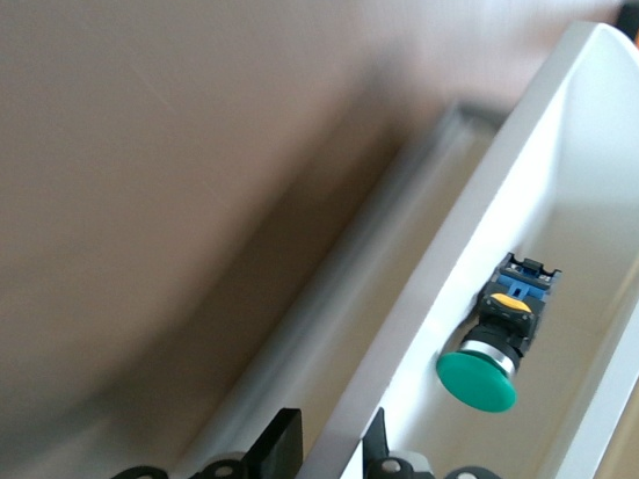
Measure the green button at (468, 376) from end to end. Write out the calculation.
Physical size ≈ 3.6 cm
Endpoints: (442, 356), (510, 407)
Size in pixels = sqrt((510 - 442)^2 + (407 - 356)^2) = 85 px
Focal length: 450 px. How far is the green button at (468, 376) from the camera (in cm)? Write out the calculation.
Distance = focal length * physical size / size in pixels = 450 * 3.6 / 85 = 19.1 cm
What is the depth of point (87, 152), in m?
0.123
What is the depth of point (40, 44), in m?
0.104
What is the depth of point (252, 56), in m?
0.152
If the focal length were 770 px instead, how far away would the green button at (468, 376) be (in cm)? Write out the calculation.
Distance = focal length * physical size / size in pixels = 770 * 3.6 / 85 = 32.6 cm
